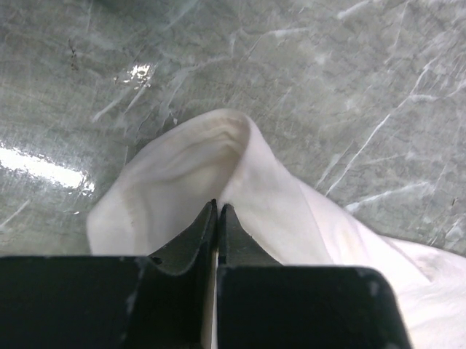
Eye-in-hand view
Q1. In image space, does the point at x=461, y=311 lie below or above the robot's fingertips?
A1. below

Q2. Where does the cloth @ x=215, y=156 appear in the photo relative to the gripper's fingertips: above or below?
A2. above

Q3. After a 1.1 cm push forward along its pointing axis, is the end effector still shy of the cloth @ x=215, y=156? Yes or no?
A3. yes

